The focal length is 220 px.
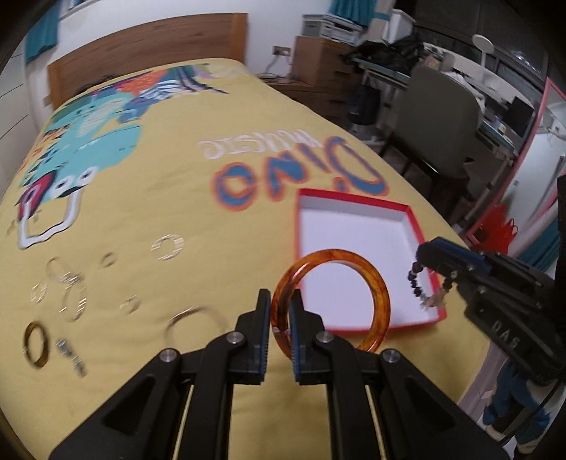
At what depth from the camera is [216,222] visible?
30.2 cm

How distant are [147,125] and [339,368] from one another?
2.360 feet

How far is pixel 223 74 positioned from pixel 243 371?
1289mm

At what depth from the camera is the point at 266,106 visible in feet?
2.13

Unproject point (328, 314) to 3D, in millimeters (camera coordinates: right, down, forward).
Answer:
(57, 90, 241)

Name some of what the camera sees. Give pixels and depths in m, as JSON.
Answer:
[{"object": "yellow bedspread", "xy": [169, 184], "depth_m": 0.336}, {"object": "red box", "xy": [353, 201], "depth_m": 0.327}]

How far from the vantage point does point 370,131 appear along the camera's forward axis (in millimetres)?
1635

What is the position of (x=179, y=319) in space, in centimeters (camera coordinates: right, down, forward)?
(-11.2, 9.1, 21.3)

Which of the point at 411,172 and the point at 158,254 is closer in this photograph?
the point at 158,254

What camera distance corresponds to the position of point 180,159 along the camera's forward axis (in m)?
0.39

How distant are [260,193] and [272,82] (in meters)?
1.41

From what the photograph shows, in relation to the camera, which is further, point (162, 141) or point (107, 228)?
point (162, 141)

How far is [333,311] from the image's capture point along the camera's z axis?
0.24 metres

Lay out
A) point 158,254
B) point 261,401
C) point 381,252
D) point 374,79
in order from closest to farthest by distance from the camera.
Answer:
1. point 261,401
2. point 158,254
3. point 381,252
4. point 374,79

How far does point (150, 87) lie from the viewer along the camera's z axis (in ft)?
2.55

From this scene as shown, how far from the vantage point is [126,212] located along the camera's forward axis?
28.8 centimetres

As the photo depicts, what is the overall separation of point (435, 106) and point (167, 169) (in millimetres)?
1008

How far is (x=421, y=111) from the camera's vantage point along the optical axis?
69.6cm
